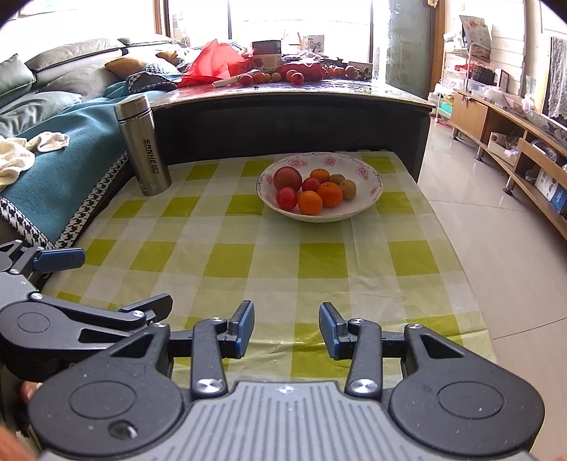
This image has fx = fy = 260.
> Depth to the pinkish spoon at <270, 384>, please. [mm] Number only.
not found
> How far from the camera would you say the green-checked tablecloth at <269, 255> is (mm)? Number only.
322
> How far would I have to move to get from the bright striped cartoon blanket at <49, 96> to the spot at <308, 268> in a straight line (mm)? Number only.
not in this picture
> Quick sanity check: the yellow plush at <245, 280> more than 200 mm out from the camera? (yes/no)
no yellow plush in this image
